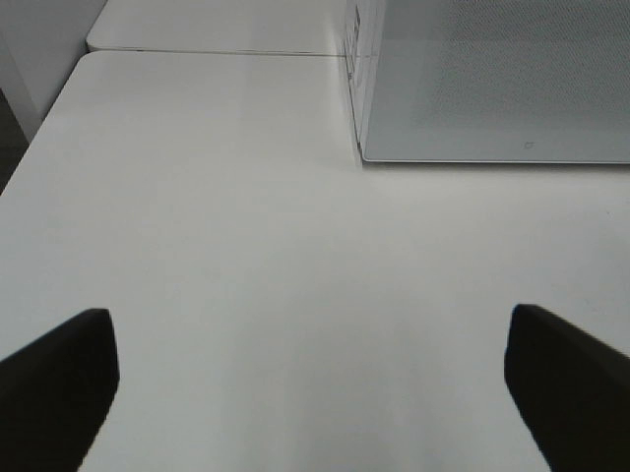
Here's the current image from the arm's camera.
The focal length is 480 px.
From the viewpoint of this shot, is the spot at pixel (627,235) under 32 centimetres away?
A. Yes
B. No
B
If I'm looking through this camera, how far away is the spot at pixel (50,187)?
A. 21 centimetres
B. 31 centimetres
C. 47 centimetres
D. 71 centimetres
C
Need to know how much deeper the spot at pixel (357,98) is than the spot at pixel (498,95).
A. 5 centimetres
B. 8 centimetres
B
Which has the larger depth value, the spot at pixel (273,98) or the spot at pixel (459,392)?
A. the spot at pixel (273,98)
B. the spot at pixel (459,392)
A
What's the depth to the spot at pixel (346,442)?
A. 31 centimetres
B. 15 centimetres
A
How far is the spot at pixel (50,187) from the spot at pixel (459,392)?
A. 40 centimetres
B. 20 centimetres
A
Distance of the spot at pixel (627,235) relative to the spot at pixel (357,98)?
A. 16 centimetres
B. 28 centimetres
B
